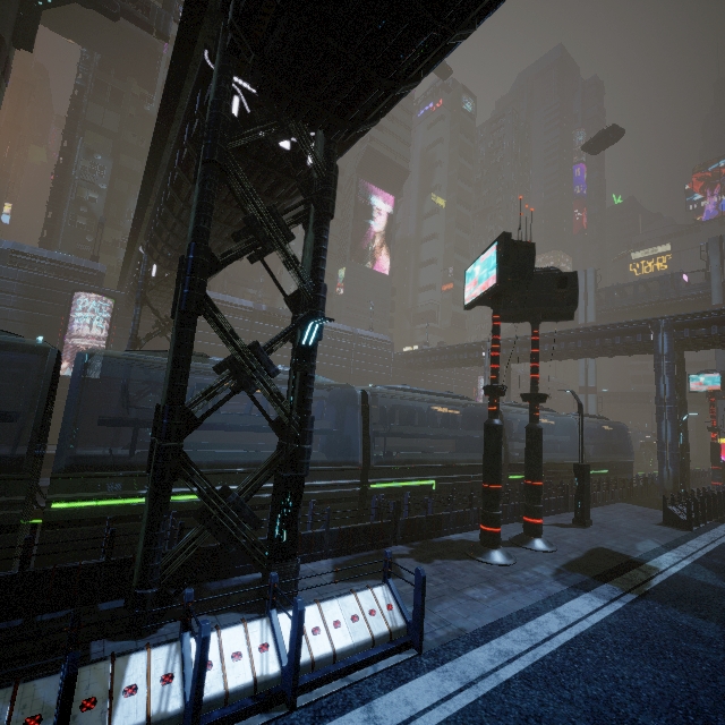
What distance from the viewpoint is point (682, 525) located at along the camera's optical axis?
15906mm

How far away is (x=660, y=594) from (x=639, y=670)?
13.7ft

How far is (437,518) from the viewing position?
12.1 meters

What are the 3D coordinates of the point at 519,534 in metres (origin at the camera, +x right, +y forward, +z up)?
(5.34, 12.34, -5.84)

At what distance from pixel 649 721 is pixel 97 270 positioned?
1424 inches

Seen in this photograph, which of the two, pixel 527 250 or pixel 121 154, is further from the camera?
pixel 121 154

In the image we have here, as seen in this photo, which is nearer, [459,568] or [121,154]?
[459,568]

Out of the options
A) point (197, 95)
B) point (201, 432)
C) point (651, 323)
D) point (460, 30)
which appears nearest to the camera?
point (460, 30)

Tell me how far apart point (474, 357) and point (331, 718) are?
117 feet

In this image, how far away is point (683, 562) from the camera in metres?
11.5

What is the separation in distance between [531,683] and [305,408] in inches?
233

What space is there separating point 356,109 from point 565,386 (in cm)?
7893

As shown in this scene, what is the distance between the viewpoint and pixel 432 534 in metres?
11.9

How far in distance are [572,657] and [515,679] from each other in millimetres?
1408

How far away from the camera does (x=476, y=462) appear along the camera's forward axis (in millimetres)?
16547

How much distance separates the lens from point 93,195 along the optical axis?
37.4 metres

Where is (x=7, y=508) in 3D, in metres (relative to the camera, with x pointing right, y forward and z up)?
(-6.92, 7.07, -2.84)

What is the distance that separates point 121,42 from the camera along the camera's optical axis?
35781 millimetres

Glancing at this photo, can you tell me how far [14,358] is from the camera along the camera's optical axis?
24859 mm

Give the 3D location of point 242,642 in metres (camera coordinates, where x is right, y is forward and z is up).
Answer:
(-1.63, 4.96, -3.83)

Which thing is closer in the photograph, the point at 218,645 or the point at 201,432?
the point at 218,645

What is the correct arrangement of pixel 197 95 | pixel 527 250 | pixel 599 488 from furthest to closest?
1. pixel 599 488
2. pixel 527 250
3. pixel 197 95

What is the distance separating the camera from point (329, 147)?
8.79 meters
